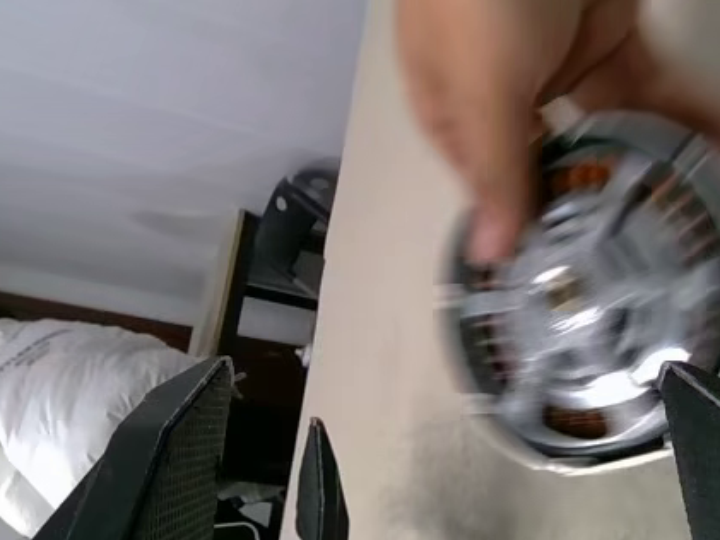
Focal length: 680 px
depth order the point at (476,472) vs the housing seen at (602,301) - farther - The point at (476,472).
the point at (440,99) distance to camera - 7.2 in.
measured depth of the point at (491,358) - 7.3 in.
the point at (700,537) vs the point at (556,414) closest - The point at (700,537).
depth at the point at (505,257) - 7.2 in.
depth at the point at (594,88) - 7.4 in.
